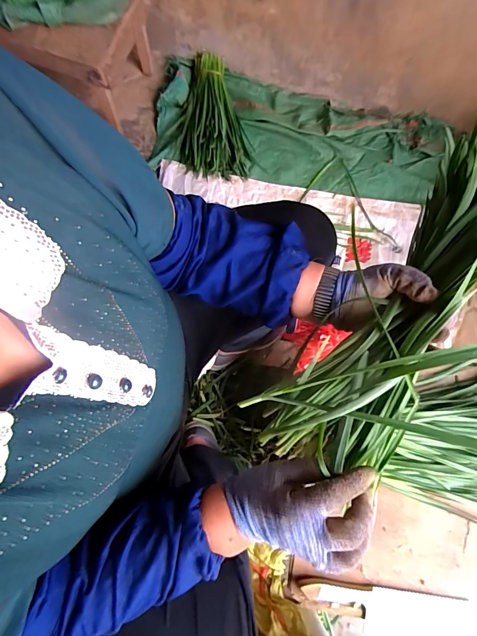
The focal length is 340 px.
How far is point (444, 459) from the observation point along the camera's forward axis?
0.574 meters

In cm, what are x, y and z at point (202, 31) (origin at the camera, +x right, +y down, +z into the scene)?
(-11.0, -86.8, 103.5)

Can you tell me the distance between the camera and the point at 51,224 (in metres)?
0.234

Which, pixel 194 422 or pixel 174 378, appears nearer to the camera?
pixel 174 378

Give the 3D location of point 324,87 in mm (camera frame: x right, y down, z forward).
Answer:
(271, -724, 1074)

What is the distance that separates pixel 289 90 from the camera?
3.672 ft

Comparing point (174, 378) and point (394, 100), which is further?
point (394, 100)

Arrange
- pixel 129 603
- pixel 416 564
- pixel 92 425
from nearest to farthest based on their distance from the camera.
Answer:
1. pixel 92 425
2. pixel 129 603
3. pixel 416 564

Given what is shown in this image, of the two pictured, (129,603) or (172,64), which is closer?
(129,603)

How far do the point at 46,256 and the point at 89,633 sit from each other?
0.342 metres

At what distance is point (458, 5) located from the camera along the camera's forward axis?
783mm

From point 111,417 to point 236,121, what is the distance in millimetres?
1059

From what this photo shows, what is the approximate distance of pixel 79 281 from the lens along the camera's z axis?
25.2cm

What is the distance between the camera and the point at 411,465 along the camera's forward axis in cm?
57.6

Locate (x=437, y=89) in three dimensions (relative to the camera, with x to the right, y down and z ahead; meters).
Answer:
(0.590, -0.677, 1.011)

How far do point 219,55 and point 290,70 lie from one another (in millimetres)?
235

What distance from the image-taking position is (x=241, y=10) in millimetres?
940

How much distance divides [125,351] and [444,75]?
1.191 m

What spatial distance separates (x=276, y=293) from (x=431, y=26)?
3.030ft

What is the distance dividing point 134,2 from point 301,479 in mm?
1194

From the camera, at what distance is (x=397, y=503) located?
0.590 meters

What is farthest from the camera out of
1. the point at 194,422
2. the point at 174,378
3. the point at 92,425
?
the point at 194,422

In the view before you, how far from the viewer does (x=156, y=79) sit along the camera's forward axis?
115.8 cm
